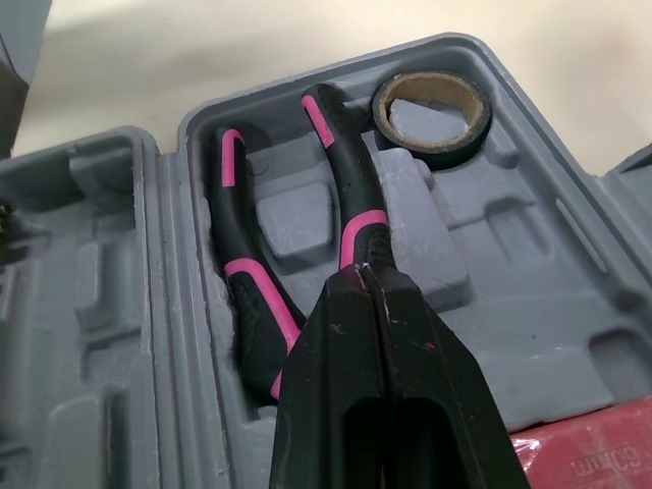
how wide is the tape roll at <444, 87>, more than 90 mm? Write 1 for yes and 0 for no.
0

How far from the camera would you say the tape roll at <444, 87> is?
5.8 in or so.

